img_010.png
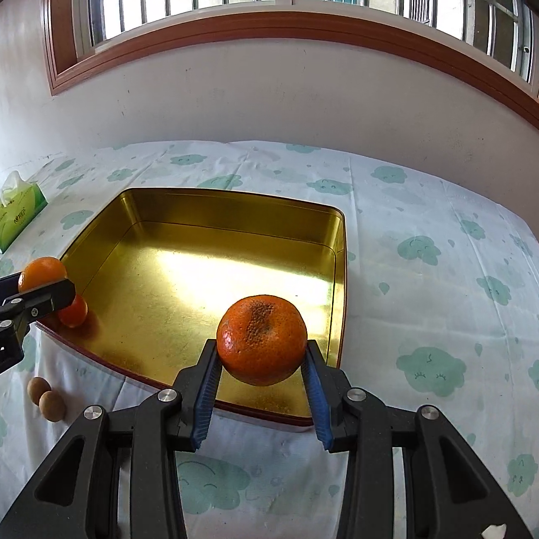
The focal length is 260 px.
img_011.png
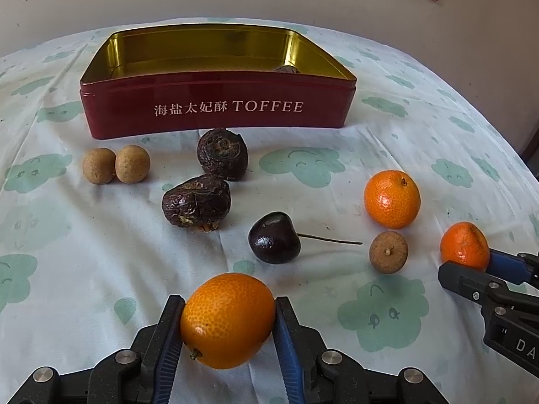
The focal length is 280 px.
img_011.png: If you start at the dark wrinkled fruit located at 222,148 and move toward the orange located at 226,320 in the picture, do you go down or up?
down
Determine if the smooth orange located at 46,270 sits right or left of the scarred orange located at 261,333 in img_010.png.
left
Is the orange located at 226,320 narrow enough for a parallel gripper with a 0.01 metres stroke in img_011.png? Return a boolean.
false
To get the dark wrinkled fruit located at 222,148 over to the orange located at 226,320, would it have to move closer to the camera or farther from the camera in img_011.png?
closer
